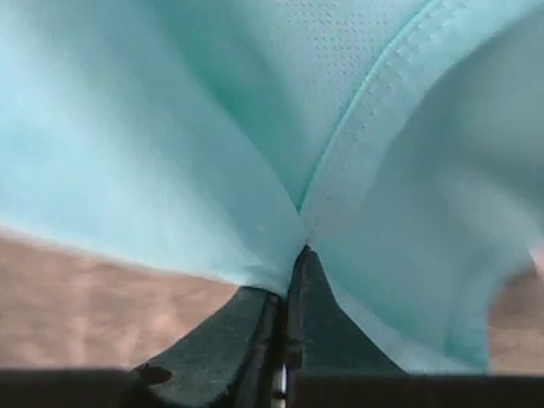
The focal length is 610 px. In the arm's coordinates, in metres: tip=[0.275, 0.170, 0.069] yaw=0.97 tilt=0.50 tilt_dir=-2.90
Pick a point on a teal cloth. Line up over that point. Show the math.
Teal cloth: at (435, 51)
Where the gripper would land: (334, 203)
Gap right in the image ≈ 0.021 m
Gap up in the image ≈ 0.041 m
Image right, in the arm's axes = (cos(yaw), sin(yaw)) = (cos(0.97), sin(0.97)) = (0.565, 0.825)
Image up, in the arm's axes = (-sin(yaw), cos(yaw)) = (-0.825, 0.565)
Move = gap right × image right + gap up × image up = 0.021 × (0.565, 0.825) + 0.041 × (-0.825, 0.565) = (-0.022, 0.040) m
Goal = tip + move = (0.275, 0.170) + (-0.022, 0.040) = (0.253, 0.210) m
Distance to move = √((-0.022)² + 0.040²) = 0.046 m
Lined up already (within 0.02 m)? 0.046 ≥ 0.02, so no
